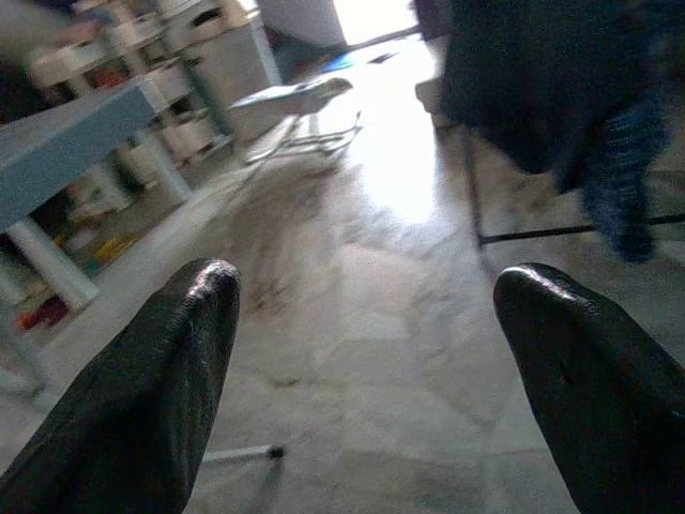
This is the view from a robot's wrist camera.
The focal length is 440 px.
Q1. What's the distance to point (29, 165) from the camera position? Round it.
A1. 39 cm

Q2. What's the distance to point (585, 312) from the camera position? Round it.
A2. 7 cm

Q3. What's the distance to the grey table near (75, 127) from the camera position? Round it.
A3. 43 cm

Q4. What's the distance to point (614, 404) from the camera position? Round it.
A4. 6 cm

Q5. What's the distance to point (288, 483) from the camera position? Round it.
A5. 82 cm

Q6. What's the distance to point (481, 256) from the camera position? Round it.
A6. 112 cm

